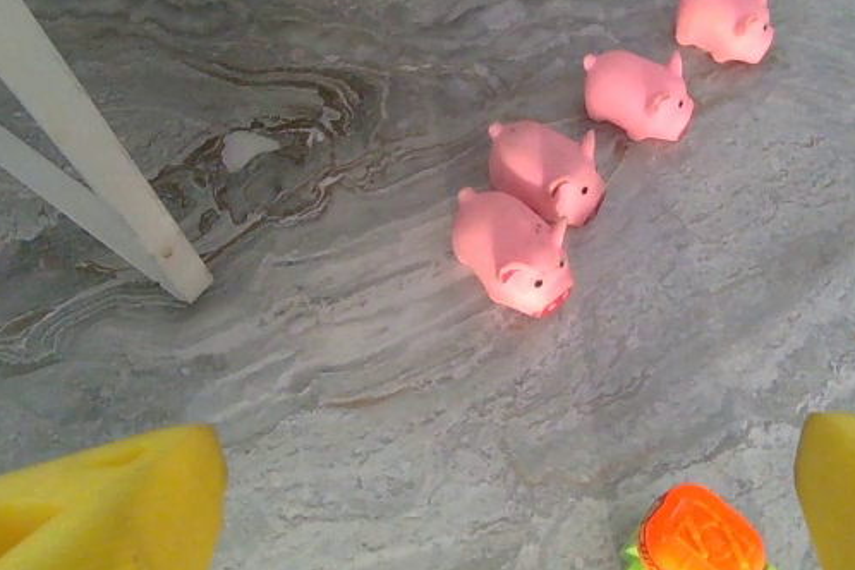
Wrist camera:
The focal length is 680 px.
* **EE vertical move in image to aim at the orange-topped truck at pixel (696, 557):** down
* **Euclidean distance to the white square-section metal leg at pixel (119, 210) from fingertips (mm):** 134
* **the orange-topped truck at pixel (696, 557) left-right relation to gripper:** right
* **forward gap from the jaw tips along the approach axis to the orange-topped truck at pixel (696, 557) (mm):** 46
